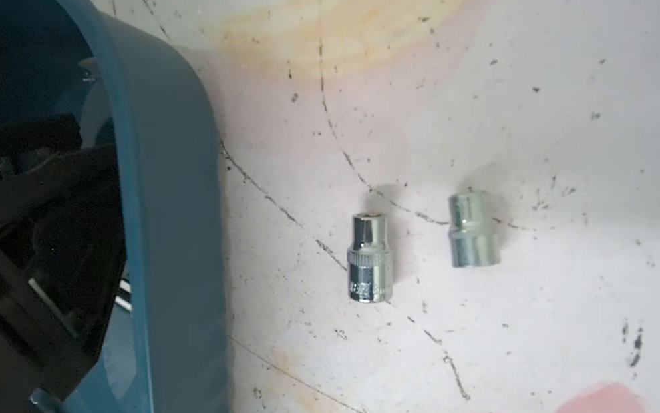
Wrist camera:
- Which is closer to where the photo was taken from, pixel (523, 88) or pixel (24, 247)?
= pixel (24, 247)
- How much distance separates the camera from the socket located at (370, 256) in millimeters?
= 158
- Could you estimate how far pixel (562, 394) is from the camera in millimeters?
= 157
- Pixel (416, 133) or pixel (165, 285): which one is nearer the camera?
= pixel (165, 285)
